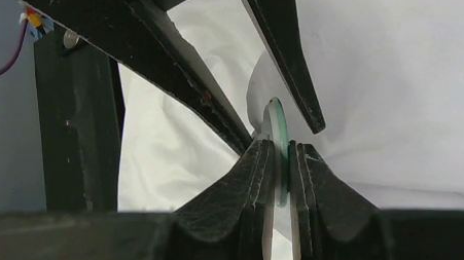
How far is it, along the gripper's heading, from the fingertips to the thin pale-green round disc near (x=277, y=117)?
Looks like 0.6 centimeters.
